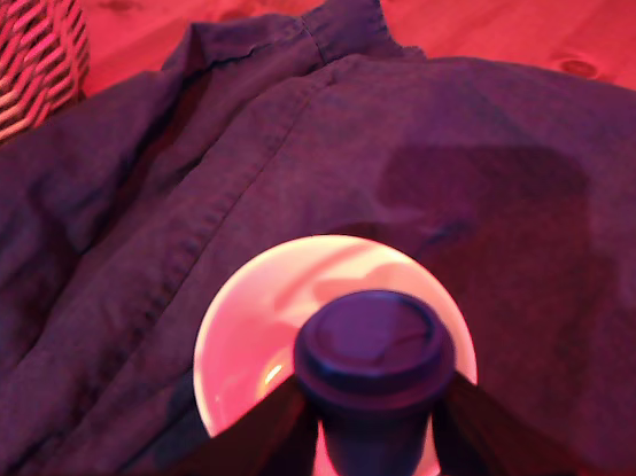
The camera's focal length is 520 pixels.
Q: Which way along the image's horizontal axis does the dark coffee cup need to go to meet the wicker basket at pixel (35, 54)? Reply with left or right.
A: Left
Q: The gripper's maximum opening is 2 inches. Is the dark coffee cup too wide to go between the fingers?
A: No
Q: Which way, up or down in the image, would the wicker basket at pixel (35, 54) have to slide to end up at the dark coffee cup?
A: Down
